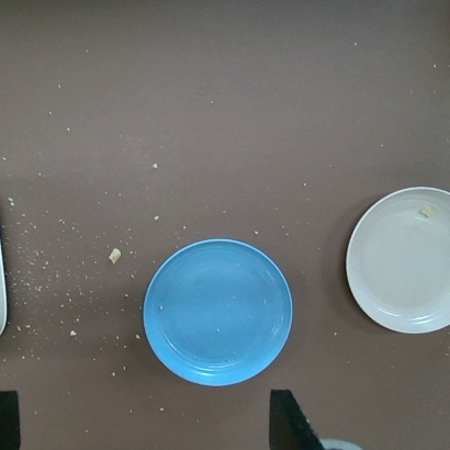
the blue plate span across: 19.8 cm
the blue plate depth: 57.8 cm
